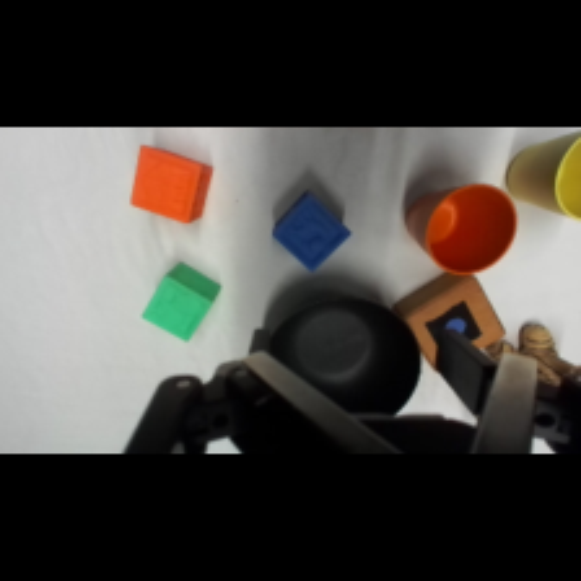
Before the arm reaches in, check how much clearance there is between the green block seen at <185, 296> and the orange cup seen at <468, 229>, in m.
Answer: 0.207 m.
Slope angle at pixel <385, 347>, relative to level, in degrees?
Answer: 54 degrees.
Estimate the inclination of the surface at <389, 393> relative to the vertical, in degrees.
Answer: 25 degrees.
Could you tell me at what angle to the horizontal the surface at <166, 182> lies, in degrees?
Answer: 2 degrees.
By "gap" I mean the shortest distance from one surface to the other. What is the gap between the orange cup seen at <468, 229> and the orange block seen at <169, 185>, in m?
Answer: 0.202 m.
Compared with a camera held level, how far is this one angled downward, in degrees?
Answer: 72 degrees.
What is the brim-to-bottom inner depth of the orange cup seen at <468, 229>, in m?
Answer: 0.075 m.
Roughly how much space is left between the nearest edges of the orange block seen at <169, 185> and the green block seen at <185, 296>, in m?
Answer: 0.054 m.
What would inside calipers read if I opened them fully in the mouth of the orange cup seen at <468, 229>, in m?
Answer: 0.073 m.
